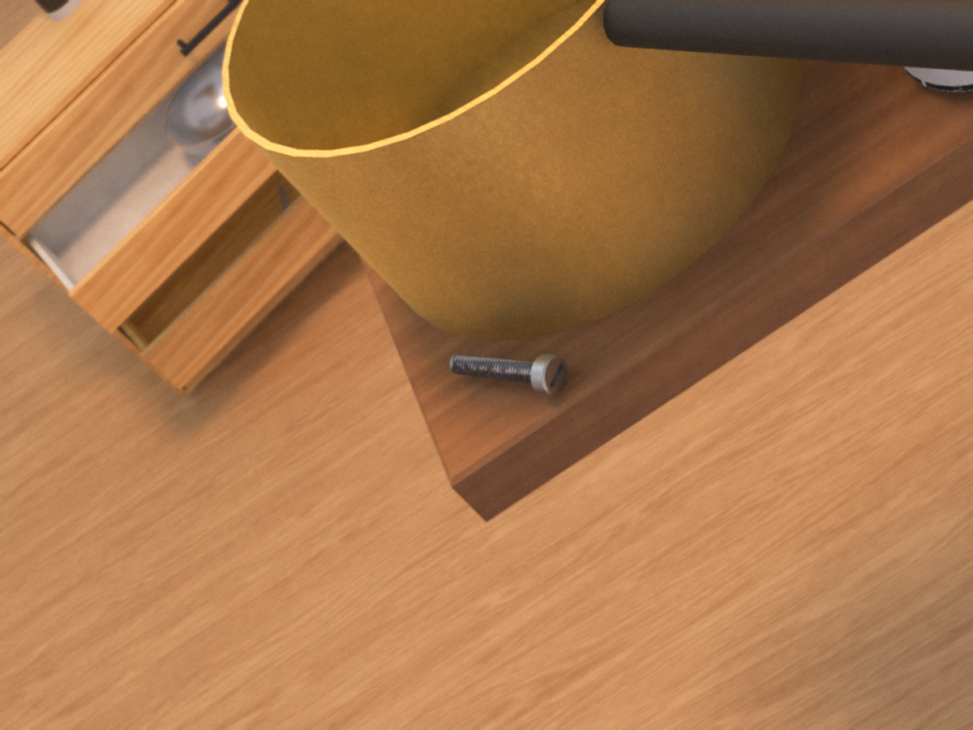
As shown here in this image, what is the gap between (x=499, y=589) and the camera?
1.883 meters

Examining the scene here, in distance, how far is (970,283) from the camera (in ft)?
5.872

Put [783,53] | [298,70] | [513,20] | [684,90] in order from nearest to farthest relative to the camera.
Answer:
[783,53], [684,90], [298,70], [513,20]

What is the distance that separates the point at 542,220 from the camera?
1.967 feet

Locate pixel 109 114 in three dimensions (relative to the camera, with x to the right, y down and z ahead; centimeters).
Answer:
(-48.2, -31.9, 215.2)

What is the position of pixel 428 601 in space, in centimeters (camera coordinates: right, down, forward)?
(-6.6, 27.0, 192.8)

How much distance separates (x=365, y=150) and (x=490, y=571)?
1.363 metres

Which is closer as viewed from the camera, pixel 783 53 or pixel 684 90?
pixel 783 53

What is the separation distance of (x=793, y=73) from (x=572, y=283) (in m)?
0.124

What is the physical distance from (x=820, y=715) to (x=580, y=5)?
3.262 ft

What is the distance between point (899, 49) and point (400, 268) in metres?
0.249

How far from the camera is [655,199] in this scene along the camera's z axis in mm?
607

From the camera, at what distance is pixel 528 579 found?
1869mm

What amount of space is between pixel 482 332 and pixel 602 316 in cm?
5.1

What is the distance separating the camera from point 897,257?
1.864 metres

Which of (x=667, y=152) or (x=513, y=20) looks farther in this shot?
(x=513, y=20)

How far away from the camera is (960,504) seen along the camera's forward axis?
64.43 inches

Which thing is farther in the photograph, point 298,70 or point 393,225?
point 298,70

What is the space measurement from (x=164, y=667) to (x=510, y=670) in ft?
1.694

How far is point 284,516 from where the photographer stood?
7.035 ft

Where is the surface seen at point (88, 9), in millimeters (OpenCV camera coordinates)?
(-529, -473, 2242)

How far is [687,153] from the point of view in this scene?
0.605 metres

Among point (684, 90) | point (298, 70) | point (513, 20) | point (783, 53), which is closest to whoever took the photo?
point (783, 53)
